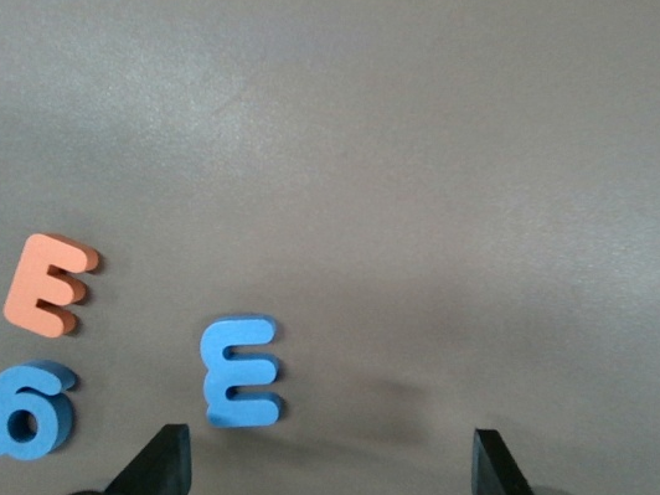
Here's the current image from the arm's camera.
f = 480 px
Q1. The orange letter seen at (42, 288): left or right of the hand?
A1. Going by the photo, left.

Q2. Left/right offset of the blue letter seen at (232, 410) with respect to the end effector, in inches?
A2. Approximately 1.3 in left.

